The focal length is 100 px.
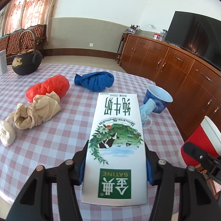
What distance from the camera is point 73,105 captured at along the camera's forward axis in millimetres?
233

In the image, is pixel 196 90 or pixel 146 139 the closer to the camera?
pixel 146 139

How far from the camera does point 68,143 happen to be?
16.0cm

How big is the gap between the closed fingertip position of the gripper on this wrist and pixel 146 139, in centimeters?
10.2

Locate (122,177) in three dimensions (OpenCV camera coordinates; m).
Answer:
(0.009, 0.053, 0.070)

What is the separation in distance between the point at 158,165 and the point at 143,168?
0.044 feet

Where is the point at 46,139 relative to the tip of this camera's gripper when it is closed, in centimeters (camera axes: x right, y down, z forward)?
(-12.0, 0.7, 2.5)

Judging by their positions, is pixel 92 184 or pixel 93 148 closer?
pixel 92 184

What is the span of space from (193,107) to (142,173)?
0.959 m

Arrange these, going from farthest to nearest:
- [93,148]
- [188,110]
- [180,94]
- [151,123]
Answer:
[180,94]
[188,110]
[151,123]
[93,148]

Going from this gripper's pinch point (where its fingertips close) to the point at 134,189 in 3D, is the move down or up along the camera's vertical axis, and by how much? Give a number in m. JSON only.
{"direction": "down", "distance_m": 0.020}

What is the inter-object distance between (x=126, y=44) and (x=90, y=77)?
6.527 ft

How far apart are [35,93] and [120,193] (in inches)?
8.87

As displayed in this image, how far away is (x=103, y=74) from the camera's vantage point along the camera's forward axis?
0.896 feet

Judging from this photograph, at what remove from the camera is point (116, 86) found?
0.343 m

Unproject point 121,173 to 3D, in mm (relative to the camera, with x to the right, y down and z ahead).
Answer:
(8, 50, 72)

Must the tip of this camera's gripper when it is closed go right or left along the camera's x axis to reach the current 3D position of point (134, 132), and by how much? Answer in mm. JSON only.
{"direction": "right", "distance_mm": 18}

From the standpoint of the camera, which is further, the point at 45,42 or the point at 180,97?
the point at 45,42

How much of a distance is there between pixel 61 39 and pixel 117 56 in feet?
4.717

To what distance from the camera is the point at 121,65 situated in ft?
6.819

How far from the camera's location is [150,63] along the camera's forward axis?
1231 millimetres

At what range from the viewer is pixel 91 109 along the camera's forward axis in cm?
23.6

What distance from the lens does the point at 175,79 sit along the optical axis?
88.3 centimetres

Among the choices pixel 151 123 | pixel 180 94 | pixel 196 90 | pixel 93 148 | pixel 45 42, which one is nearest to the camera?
pixel 93 148

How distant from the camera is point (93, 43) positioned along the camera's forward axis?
2105mm

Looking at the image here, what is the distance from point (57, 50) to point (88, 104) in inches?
100.20

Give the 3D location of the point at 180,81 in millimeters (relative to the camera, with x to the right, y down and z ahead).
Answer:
(684, -296, 830)
